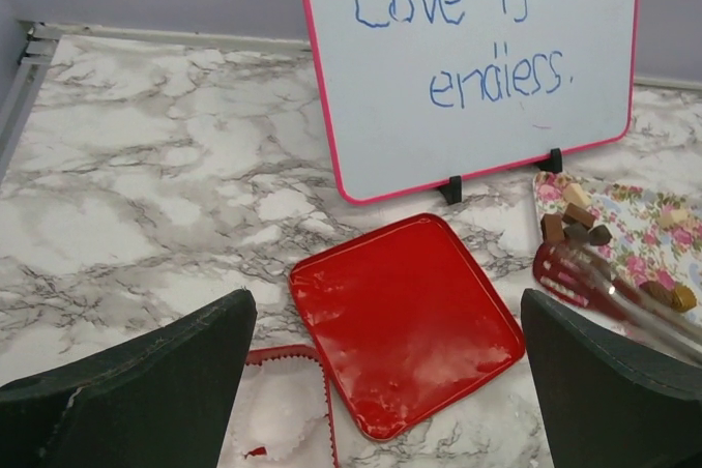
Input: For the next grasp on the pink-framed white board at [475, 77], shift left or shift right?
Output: For the pink-framed white board at [475, 77], it's right.
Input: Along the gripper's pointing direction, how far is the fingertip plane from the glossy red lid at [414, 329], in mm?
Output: About 132 millimetres, forward only.
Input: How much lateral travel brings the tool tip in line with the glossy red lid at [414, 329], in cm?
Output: 1.5 centimetres to the right or so.
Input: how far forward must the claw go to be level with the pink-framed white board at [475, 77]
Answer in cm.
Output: Close to 37.0 centimetres.
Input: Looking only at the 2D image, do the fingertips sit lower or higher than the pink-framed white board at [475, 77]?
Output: In the 2D image, the fingertips appear lower than the pink-framed white board at [475, 77].
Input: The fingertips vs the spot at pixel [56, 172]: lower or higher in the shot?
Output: In the shot, the fingertips appear lower than the spot at pixel [56, 172].
